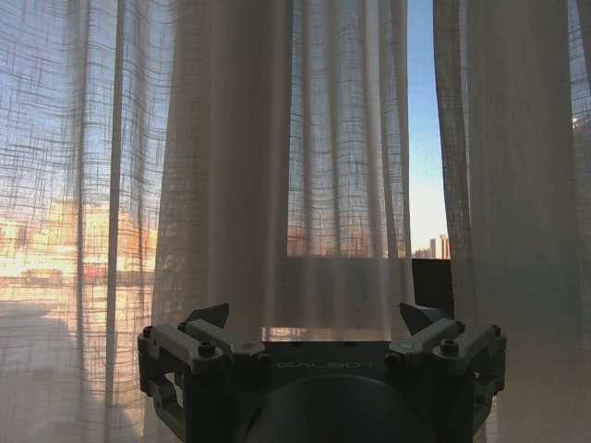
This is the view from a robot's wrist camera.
Compute the depth of the point at 297,91 in camera coordinates. Round it. Say it as you would aloud. Answer: One hundred one centimetres
From the camera, how far is the point at 534,320? Round it. Say it as you would aloud. Answer: Seventy-six centimetres
Checking: how far is the point at 97,205 from my camera right now? Round it. Say it as you would aloud. Answer: Ninety-eight centimetres
Estimate the distance from the camera to the point at 359,52. Round it. Say it as you would aloud. Answer: One hundred centimetres
what depth is the point at 230,228 at
Round it. Say it as you would aloud. Answer: Ninety-seven centimetres
